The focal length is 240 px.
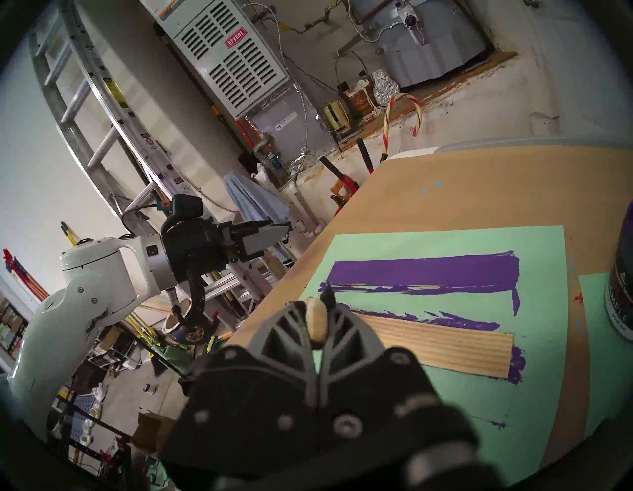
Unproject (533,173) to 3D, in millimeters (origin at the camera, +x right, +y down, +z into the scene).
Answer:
(258, -77, 241)

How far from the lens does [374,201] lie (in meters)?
0.394

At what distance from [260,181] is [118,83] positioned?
0.931 m

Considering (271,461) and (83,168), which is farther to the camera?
(83,168)

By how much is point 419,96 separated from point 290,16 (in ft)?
3.436

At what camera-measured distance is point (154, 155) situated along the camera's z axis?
0.992 m

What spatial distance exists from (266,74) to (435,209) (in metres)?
1.154

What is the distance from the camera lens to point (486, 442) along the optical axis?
117 millimetres

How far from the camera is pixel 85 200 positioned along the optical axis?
1.461 meters

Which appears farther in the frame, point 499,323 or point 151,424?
point 151,424

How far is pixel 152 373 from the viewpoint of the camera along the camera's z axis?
1.905 meters

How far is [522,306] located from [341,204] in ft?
3.911

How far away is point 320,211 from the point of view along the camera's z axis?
1493 millimetres

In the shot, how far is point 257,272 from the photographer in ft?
4.187

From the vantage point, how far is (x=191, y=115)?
4.392 feet

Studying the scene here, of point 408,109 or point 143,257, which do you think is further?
point 408,109

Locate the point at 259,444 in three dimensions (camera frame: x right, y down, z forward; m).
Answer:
(-0.012, 0.045, 0.046)
